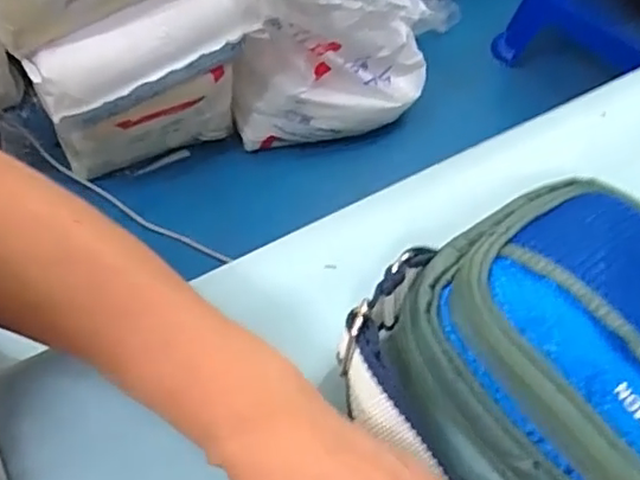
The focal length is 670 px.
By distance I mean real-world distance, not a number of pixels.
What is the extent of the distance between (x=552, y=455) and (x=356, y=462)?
87 millimetres

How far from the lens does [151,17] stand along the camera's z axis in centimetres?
100.8

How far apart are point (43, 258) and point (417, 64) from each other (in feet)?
3.75

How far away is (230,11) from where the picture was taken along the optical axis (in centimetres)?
106.9

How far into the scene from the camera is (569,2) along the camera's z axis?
4.758 feet

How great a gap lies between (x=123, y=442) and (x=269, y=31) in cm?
92.7

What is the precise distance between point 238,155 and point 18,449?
1.06 meters

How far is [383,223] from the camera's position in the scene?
403mm

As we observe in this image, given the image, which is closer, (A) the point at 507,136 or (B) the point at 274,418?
(B) the point at 274,418

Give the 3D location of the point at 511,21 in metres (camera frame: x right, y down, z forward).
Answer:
(0.420, -0.482, 1.503)

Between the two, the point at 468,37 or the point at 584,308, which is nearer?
the point at 584,308

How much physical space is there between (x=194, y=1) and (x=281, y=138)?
0.34 metres

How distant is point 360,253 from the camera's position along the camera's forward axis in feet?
1.27

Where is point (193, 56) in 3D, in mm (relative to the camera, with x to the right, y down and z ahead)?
(-203, -295, 1063)

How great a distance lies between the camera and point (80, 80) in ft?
3.20

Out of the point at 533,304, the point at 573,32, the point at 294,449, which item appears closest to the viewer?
the point at 294,449

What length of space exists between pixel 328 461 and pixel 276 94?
1100mm

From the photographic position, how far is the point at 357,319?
0.32m

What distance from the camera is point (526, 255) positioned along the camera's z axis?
1.005 feet

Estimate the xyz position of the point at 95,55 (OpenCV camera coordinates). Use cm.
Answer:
(-33.4, -27.5, 97.5)

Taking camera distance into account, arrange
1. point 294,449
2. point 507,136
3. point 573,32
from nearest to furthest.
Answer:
point 294,449
point 507,136
point 573,32

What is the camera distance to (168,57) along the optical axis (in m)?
1.03
